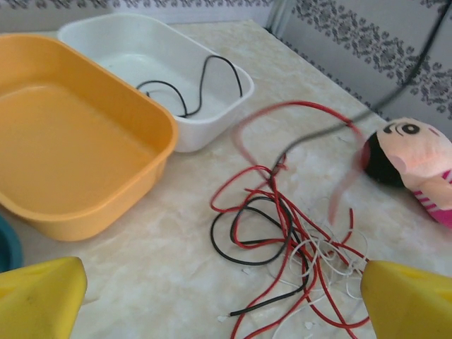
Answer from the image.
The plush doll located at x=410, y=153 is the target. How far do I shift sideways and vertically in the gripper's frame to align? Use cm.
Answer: It's 23.5 centimetres right and 5.9 centimetres down.
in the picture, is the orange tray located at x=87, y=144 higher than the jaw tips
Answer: Yes.
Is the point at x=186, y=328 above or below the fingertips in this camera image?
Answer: The point at x=186, y=328 appears below the fingertips in the camera image.
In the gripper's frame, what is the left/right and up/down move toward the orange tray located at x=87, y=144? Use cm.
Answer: You'd move 15.6 centimetres left and 3.9 centimetres down.
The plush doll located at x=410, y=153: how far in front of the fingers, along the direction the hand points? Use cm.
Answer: It's 25.3 centimetres.
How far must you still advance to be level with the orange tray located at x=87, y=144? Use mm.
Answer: Something like 228 millimetres.
